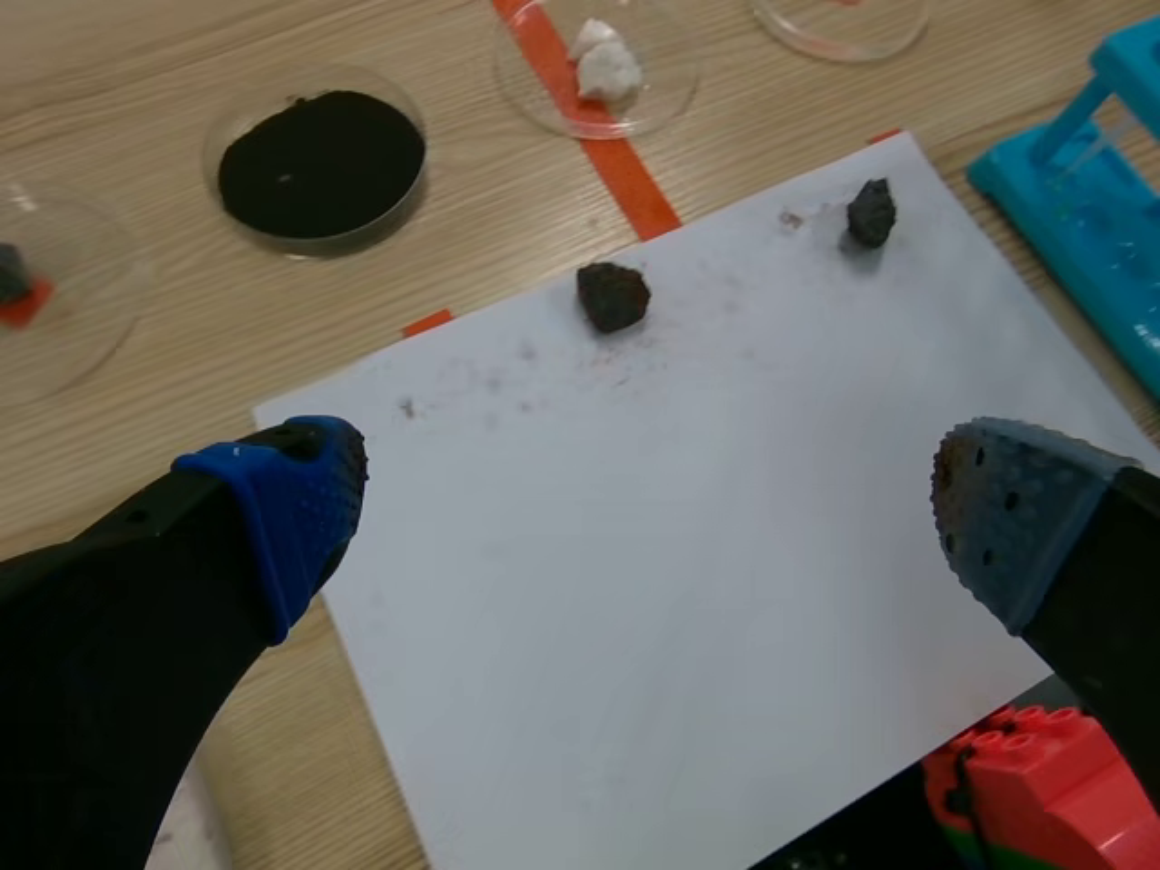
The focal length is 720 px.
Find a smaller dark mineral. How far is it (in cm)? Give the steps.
Position in the image: (613, 294)
Endpoints: (598, 263), (628, 325)
Span in the image = √((628 - 598)² + (325 - 263)²) = 69 px
Real span ≈ 2.5 cm
Distance from the camera = focal length × real span / span in the image = 720 × 2.5 / 69 = 26.1 cm
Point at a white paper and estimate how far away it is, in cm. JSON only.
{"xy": [655, 617], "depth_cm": 23.7}
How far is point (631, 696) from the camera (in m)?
0.229
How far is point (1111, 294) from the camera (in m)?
0.271
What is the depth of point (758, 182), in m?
0.300
